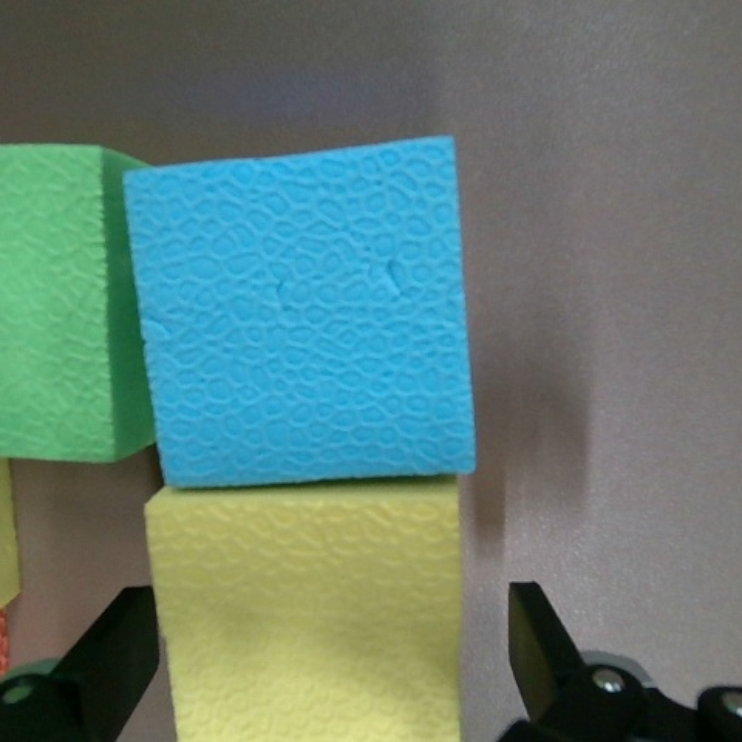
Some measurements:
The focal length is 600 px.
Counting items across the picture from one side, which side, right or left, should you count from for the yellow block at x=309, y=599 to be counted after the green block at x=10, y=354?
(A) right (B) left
B

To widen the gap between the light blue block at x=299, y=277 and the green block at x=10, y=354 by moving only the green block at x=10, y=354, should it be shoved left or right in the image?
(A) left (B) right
A

